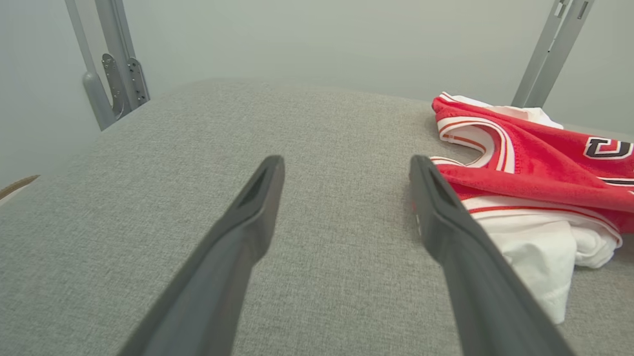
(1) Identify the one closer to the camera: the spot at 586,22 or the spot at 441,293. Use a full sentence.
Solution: Comparing the spot at 586,22 with the spot at 441,293, the nearer to the camera is the spot at 441,293.
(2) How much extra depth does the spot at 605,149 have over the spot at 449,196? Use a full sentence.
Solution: The depth gap between the spot at 449,196 and the farther spot at 605,149 is 17.2 cm.
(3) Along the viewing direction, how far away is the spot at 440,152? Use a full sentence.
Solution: The spot at 440,152 sits 32.0 cm from the camera.
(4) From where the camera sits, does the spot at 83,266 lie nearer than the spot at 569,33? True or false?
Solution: True
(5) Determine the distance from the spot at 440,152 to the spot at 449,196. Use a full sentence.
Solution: The actual distance between the spot at 440,152 and the spot at 449,196 is close to 25.5 cm.
